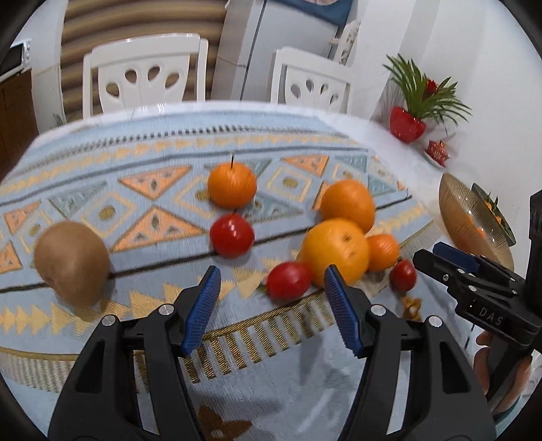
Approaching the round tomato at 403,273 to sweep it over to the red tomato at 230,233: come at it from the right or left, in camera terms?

right

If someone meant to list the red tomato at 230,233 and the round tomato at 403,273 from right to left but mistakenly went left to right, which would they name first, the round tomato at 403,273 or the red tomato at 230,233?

the red tomato

